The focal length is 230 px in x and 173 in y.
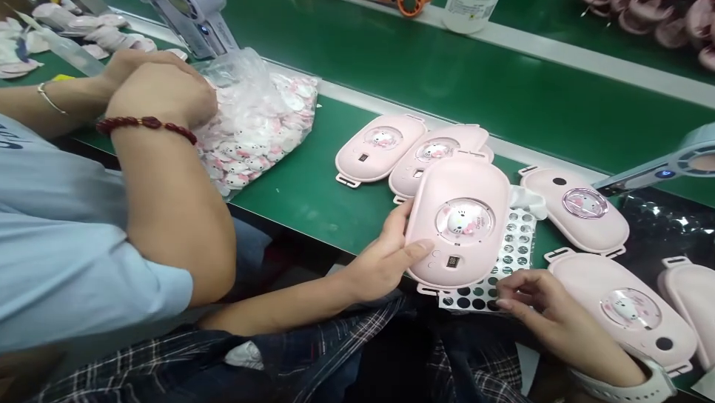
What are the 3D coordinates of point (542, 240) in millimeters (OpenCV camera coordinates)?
(266, 73, 310)

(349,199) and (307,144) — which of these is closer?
(349,199)

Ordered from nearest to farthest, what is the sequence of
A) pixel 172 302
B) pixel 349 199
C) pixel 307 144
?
pixel 172 302 < pixel 349 199 < pixel 307 144

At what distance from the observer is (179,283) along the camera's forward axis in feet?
0.62

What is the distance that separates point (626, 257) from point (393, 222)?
352 mm

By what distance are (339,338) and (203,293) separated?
142mm

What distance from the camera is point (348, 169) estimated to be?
1.144ft

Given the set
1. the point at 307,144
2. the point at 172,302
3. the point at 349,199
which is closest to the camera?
the point at 172,302

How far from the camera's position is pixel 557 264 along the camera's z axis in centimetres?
28.7

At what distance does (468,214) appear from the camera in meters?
0.21

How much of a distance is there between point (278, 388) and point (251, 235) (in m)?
0.39

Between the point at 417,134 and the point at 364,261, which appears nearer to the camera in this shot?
the point at 364,261

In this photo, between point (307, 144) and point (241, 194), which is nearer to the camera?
point (241, 194)

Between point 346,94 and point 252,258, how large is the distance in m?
0.47

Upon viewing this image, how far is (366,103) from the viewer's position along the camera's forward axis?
17.10 inches

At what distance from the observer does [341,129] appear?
0.41m

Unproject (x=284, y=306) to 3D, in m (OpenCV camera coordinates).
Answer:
(-0.072, 0.136, 0.216)

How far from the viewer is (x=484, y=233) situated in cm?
21.0

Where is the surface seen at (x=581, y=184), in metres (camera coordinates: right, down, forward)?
(0.330, -0.033, 0.328)

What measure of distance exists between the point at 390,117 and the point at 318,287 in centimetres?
35.6

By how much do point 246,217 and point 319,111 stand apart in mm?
295

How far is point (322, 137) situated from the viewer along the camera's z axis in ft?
1.33

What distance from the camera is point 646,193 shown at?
344 mm
